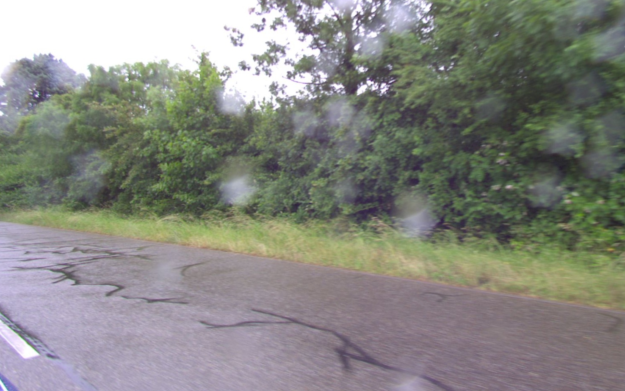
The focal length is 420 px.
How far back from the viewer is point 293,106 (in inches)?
573

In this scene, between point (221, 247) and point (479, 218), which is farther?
point (221, 247)

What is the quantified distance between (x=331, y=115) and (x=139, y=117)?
31.7 feet

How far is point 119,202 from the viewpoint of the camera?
67.3ft

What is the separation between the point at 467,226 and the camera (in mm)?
9408

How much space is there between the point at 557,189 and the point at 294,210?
7.37 m

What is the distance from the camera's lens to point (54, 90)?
120 ft

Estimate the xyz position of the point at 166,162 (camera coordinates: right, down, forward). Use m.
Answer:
(-5.45, -1.21, 16.23)

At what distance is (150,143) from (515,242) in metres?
13.9

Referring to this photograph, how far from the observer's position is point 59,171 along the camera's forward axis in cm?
2131

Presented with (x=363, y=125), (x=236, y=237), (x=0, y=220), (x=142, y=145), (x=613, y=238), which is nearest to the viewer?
(x=613, y=238)

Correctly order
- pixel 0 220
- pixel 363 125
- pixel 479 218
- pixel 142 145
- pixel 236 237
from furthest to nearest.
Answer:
pixel 0 220 → pixel 142 145 → pixel 236 237 → pixel 363 125 → pixel 479 218

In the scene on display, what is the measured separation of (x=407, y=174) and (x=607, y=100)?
161 inches

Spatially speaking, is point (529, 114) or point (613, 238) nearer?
point (613, 238)

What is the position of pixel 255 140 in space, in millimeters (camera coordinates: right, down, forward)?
(-1777, -1705, 13500)

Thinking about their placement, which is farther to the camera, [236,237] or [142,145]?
[142,145]

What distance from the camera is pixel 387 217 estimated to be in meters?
10.2

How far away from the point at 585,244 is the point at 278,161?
986cm

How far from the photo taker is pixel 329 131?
42.3 ft

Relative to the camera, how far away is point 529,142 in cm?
812

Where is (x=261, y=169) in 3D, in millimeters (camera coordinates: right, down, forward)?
(-1714, -849, 14379)

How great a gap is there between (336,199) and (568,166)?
532cm

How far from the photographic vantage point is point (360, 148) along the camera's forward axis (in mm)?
10510
